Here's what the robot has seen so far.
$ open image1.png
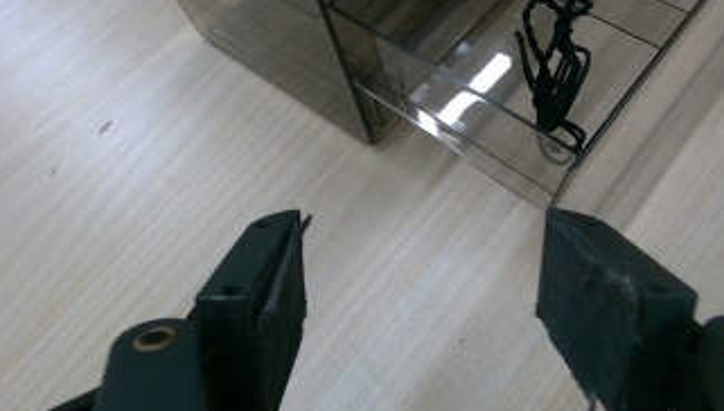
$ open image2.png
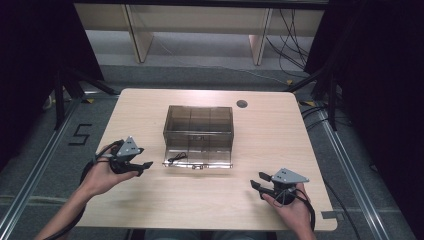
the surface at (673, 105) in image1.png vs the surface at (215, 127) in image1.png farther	The surface at (215, 127) in image1.png
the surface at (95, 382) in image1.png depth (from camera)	7.4 inches
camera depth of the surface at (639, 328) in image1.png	2.6 inches
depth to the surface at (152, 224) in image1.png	8.6 inches
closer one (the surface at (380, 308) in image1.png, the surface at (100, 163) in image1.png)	The surface at (380, 308) in image1.png
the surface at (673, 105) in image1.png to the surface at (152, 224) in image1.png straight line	8.8 inches
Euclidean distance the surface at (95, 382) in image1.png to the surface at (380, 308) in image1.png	4.4 inches
